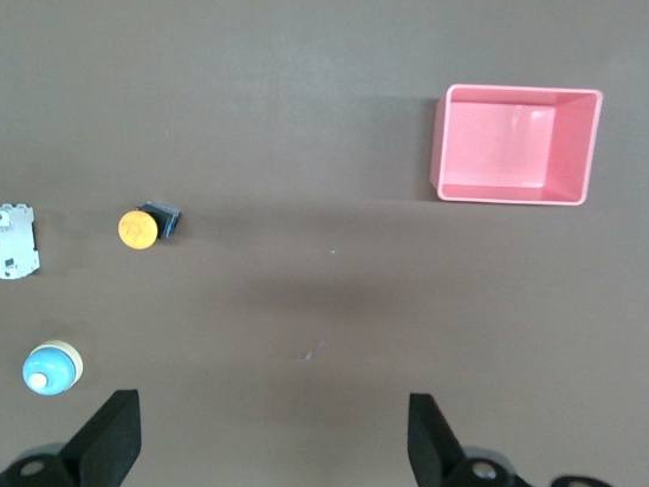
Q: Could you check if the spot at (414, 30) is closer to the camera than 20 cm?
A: no
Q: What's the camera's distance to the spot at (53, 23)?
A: 47.4 cm
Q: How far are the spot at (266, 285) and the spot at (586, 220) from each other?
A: 37.7 cm
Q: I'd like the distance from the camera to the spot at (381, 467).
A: 60.2 cm
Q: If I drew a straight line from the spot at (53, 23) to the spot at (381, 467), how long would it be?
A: 65.6 cm
